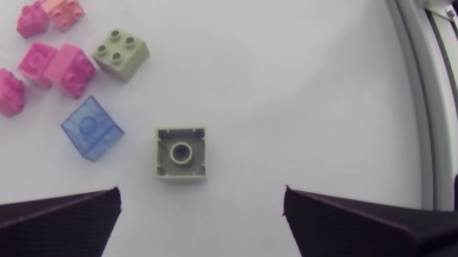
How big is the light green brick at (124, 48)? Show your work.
Actual span ≈ 3.4 cm
Opposite edges: (106, 71), (135, 35)
Span in the image = √((135 − 106)² + (71 − 35)²) = 46 px
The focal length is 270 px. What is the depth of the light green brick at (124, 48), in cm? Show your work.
Depth = focal length × actual span ÷ span in the image = 270 × 3.4 ÷ 46 = 20.0 cm
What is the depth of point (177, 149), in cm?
16.2
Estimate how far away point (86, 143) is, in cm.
16.4
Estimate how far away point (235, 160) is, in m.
0.178
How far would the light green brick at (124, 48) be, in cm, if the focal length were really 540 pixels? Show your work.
Depth = focal length × actual span ÷ span in the image = 540 × 3.4 ÷ 46 = 39.9 cm
